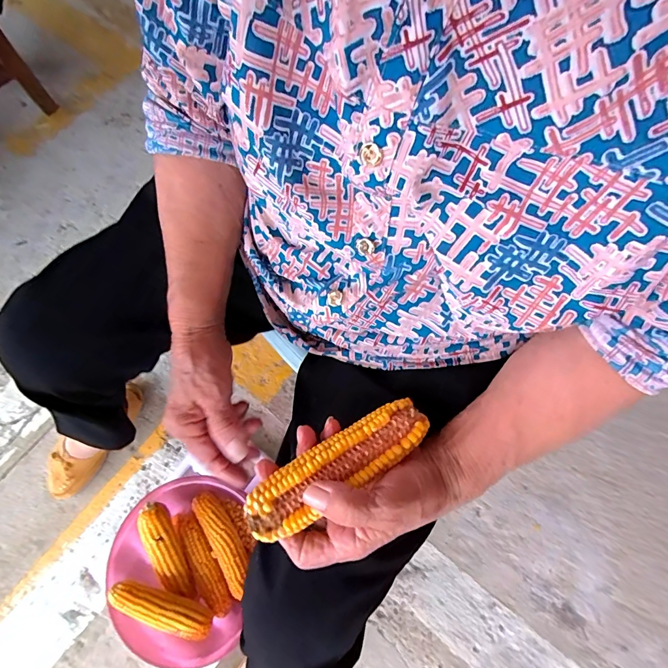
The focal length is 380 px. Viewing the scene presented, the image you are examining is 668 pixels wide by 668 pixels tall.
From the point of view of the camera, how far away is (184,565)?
2.017 ft

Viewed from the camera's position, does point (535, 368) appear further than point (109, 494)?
No

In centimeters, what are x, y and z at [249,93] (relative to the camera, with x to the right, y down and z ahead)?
(-4.2, -11.9, 18.8)

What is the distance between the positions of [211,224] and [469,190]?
0.721ft

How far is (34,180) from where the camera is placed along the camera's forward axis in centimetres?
100.7

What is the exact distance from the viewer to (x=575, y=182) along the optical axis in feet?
0.601

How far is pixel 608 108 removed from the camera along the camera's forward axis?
15.4cm

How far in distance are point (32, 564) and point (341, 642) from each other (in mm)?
712

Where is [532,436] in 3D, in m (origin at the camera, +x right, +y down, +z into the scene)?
(0.144, 0.074, 0.276)

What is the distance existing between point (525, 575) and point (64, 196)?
1.318 m

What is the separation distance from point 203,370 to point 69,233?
0.865 meters

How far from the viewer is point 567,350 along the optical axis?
0.913 feet

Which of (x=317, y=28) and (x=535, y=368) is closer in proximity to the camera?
(x=317, y=28)

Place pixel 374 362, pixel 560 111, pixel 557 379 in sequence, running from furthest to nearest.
pixel 374 362, pixel 557 379, pixel 560 111

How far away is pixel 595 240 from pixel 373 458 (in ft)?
0.639

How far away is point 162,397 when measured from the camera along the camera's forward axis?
2.647ft

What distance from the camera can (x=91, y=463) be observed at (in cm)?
71.9

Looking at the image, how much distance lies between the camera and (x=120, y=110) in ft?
3.440

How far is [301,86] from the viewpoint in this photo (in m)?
0.196

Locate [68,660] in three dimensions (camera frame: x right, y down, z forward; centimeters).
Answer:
(-45.9, 56.5, 66.0)

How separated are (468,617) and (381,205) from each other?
2.417ft

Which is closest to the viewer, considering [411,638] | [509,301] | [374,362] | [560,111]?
[560,111]

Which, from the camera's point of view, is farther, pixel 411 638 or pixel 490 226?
pixel 411 638
